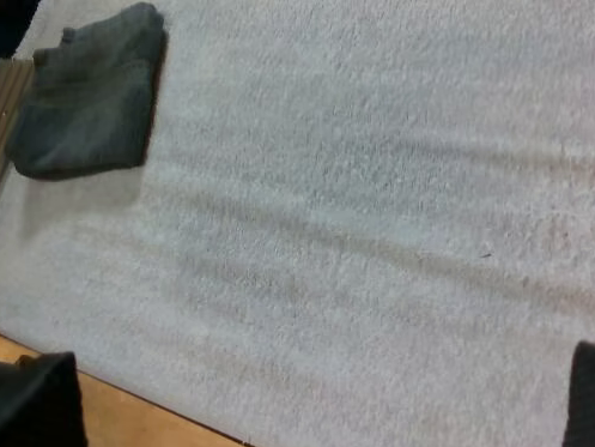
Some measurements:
**Question:** Is the gap between the camera and the point at column 73, row 210 smaller than 92 cm? Write 1 for yes and 0 for no.
**Answer:** 1

**Question:** Where along the depth axis is the point at column 535, row 440, counting from the camera?
**Answer:** 37.1 cm.

**Question:** What's the depth of the point at column 74, row 4 in this frame?
**Answer:** 75.7 cm.

**Question:** Estimate the camera's range to the point at column 388, row 231.
**Answer:** 45.7 cm.

**Question:** How far is the point at column 37, row 131 from where the picture was taken?
**Answer:** 69.0 cm.

**Question:** Give me the range from the camera to the point at column 303, row 103.
**Answer:** 53.3 cm.

**Question:** Is the point at column 461, row 79 in excess of 23 cm from the lens? Write 1 for yes and 0 for no.
**Answer:** 1

